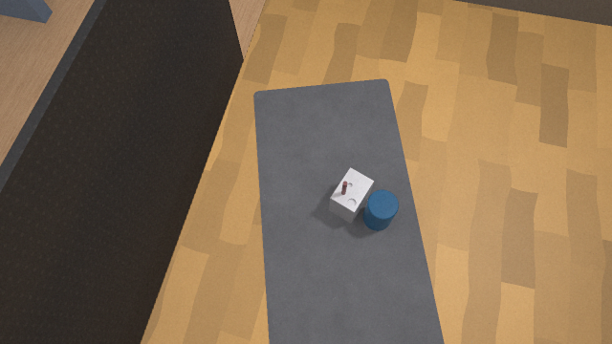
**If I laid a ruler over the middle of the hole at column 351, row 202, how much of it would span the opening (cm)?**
1.5 cm

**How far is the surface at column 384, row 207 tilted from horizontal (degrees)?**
0 degrees

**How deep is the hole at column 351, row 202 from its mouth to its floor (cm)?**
0.5 cm

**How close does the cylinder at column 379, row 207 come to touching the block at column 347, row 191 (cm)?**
0.8 cm

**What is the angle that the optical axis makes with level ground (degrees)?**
67 degrees

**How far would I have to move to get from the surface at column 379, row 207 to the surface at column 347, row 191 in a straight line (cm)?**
6.2 cm

